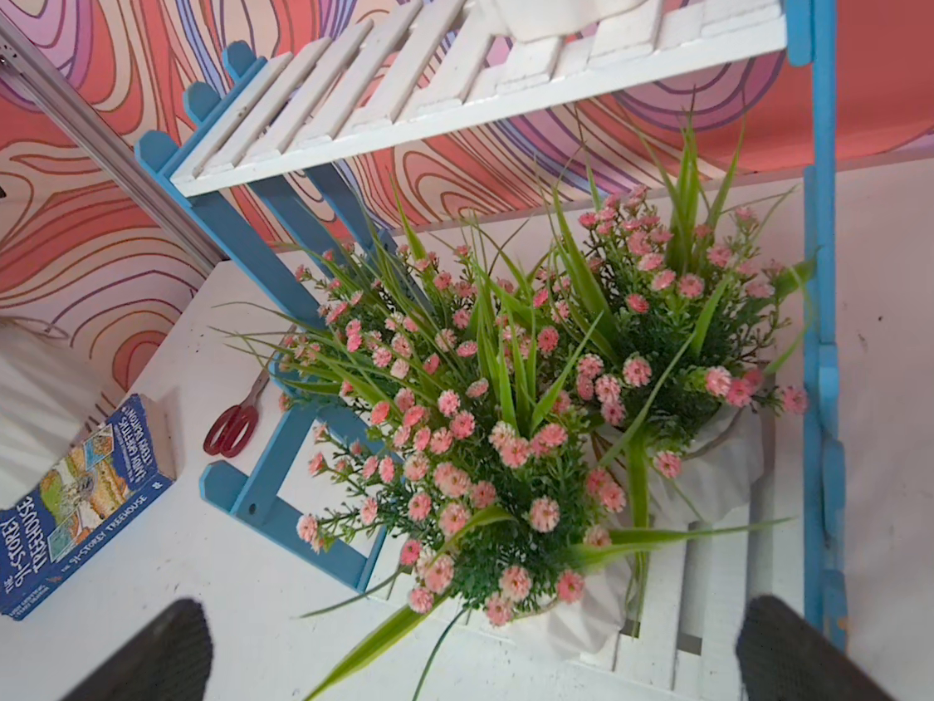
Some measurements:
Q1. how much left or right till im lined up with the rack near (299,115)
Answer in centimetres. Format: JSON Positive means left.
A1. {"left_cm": 8.5}

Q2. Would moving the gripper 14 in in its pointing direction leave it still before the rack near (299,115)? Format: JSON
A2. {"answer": false}

